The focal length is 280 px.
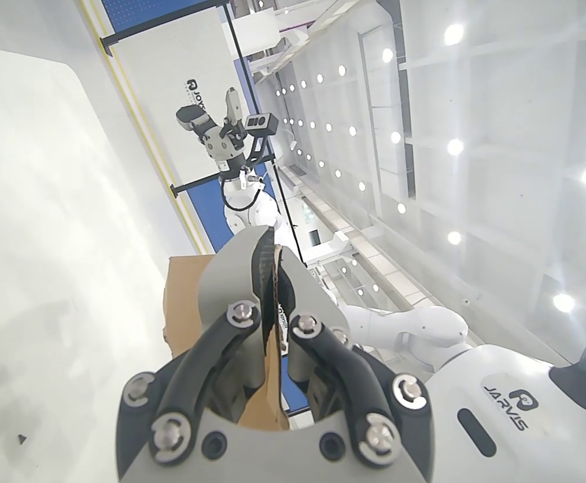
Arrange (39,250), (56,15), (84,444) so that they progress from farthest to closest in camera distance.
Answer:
(56,15) → (39,250) → (84,444)

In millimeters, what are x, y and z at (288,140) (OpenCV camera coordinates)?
(-139, -2980, 8236)

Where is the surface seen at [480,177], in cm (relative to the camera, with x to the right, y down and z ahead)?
(275.5, -93.5, 415.7)

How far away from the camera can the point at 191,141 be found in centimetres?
286.0

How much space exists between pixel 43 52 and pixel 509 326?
6031mm

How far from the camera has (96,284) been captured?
1.181 feet

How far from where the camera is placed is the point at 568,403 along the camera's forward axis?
364 millimetres

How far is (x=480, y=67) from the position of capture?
364.8 centimetres

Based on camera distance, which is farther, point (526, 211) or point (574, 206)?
point (526, 211)

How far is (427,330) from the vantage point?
1.967 ft

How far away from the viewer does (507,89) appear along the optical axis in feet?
11.35

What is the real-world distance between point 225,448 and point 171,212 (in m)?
3.00

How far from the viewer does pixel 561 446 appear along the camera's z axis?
32.0cm

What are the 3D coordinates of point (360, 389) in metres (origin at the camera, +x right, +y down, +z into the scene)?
(0.017, 0.036, 0.067)

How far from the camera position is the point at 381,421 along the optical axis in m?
0.06

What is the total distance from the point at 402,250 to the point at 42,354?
6.36m

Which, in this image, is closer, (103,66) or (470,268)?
(103,66)

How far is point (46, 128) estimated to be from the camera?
35.4 cm

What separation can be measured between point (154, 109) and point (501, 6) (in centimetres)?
408.7

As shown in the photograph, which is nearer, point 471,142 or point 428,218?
point 471,142

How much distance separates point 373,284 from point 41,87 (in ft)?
22.37

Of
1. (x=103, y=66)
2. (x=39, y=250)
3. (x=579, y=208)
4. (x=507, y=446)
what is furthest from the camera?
(x=579, y=208)

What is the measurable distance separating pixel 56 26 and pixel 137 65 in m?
0.92
